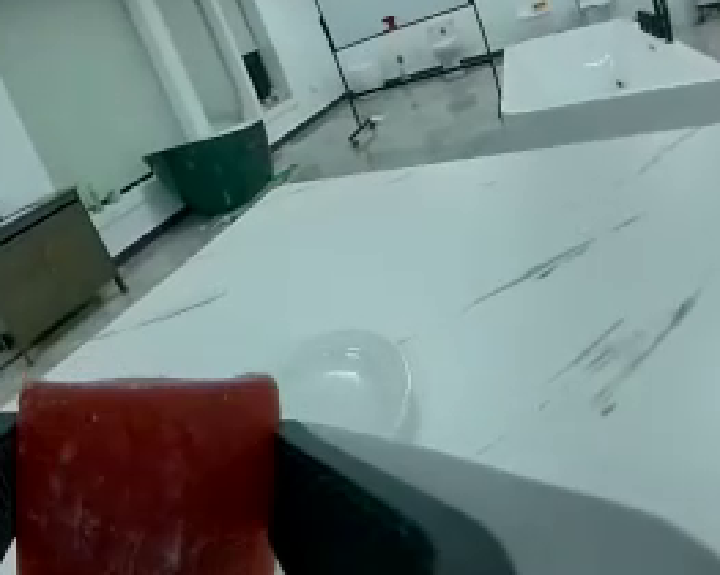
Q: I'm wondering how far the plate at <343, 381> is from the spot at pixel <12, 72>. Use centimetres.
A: 321
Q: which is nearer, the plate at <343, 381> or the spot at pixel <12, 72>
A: plate at <343, 381>
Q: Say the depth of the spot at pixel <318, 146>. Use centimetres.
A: 408
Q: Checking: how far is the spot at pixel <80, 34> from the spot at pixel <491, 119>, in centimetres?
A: 348
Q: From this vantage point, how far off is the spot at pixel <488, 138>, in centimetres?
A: 316
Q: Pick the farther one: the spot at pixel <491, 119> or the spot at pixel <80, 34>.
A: spot at pixel <491, 119>
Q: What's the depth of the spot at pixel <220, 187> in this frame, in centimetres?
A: 315
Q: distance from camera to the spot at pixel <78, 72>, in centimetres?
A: 243
